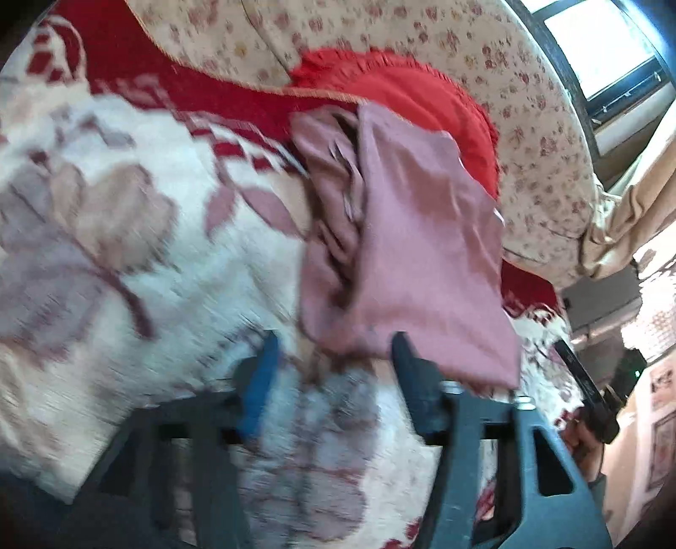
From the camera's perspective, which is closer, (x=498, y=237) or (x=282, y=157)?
(x=282, y=157)

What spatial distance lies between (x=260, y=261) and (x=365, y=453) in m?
0.132

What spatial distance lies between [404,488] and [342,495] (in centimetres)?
6.5

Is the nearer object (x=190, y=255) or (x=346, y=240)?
(x=190, y=255)

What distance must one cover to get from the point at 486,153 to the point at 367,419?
40.5 centimetres

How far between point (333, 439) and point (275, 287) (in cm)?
9.3

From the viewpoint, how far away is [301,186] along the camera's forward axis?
20.9cm

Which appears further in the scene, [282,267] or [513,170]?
[513,170]

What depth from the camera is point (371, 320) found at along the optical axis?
15.8cm

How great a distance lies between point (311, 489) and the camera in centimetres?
10.0

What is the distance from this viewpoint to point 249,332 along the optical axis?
130 mm

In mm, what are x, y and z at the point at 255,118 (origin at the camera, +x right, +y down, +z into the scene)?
(-80, -161, 221)

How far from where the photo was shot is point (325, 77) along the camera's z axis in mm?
262

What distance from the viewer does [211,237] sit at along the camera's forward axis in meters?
0.137

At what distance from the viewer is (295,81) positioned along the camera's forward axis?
0.281 m

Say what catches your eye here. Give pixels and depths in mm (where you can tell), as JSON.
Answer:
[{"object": "cream-and-red floral fleece blanket", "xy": [126, 253], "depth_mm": 98}, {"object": "folded dusty-pink knit garment", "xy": [422, 253]}, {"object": "red frilled cushion", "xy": [422, 97], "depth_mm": 269}]

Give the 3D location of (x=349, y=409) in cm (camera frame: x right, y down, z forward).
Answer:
(0.8, 7.4, 13.2)

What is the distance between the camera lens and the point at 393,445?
0.144 metres
